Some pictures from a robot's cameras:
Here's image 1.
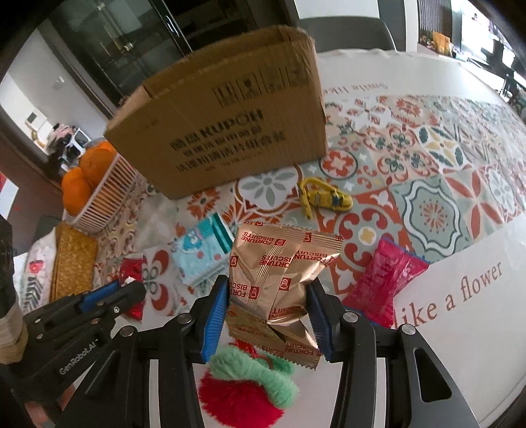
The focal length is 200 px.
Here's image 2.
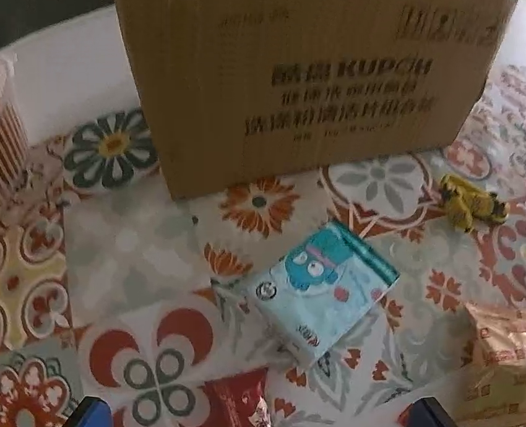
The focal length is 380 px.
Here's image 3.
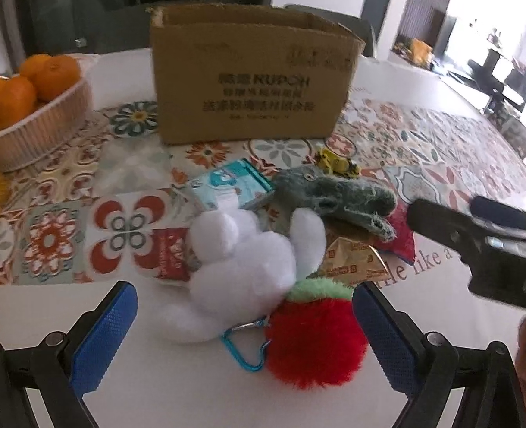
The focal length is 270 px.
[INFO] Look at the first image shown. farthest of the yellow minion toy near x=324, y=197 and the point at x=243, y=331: yellow minion toy near x=324, y=197
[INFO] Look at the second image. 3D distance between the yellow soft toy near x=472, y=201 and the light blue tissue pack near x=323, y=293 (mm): 139
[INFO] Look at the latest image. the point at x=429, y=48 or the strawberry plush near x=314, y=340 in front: strawberry plush near x=314, y=340
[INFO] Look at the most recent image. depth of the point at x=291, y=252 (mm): 188
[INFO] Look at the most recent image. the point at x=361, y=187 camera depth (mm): 210
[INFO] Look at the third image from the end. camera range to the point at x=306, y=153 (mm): 226
